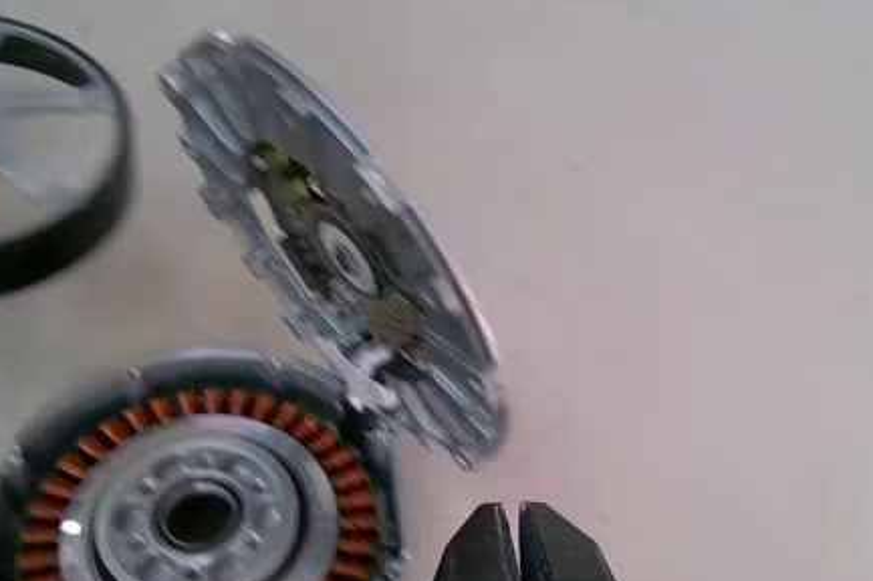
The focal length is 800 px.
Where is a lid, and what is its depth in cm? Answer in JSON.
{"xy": [355, 267], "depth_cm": 14.8}
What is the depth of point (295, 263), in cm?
16.8
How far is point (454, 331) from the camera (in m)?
0.125
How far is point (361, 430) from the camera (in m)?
0.183
